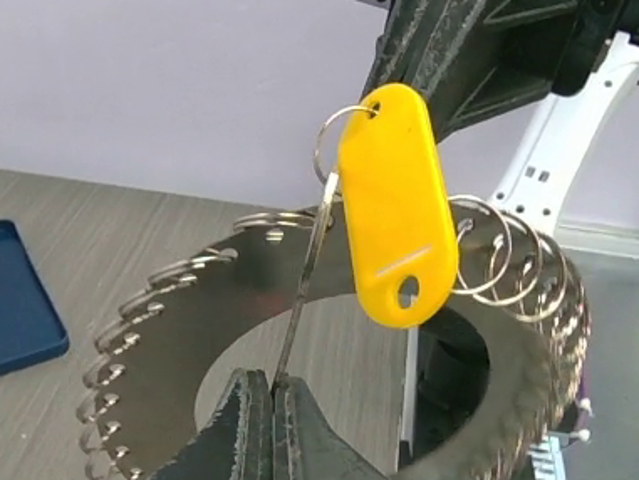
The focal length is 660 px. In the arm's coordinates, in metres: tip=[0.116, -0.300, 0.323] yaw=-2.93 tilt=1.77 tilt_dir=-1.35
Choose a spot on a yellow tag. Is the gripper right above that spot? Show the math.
Yellow tag: pixel (391, 207)
Spot straight below the gripper: below the image
Error right in the image ≈ 0.022 m
Error up in the image ≈ 0.001 m
Image right, in the arm's axes = (cos(yaw), sin(yaw)) = (cos(-2.93), sin(-2.93)) = (-0.978, -0.210)
Image up, in the arm's axes = (-sin(yaw), cos(yaw)) = (0.210, -0.978)
Move = error right × image right + error up × image up = 0.022 × (-0.978, -0.210) + 0.001 × (0.210, -0.978) = (-0.021, -0.006) m
Goal = tip + move = (0.116, -0.300) + (-0.021, -0.006) = (0.095, -0.306) m
Length of the move = √((-0.021)² + (-0.006)²) = 0.022 m
Lined up (within 0.02 m)? 0.022 ≥ 0.02, so no
